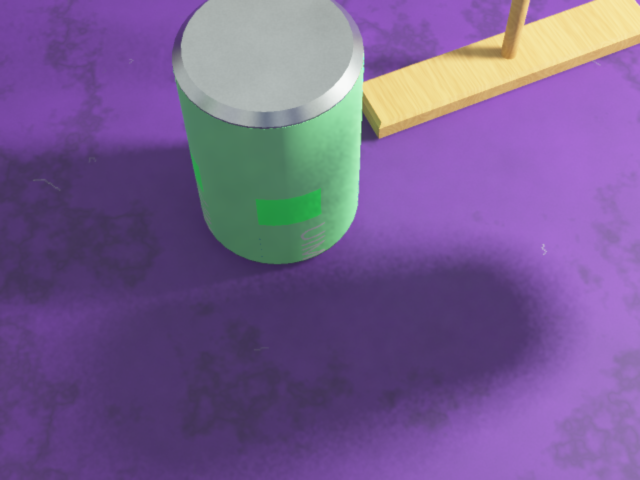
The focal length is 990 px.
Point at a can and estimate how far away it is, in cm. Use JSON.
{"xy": [273, 122], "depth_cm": 36.2}
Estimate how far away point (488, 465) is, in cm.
40.4
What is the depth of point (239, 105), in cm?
36.2
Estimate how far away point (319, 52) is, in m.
0.375
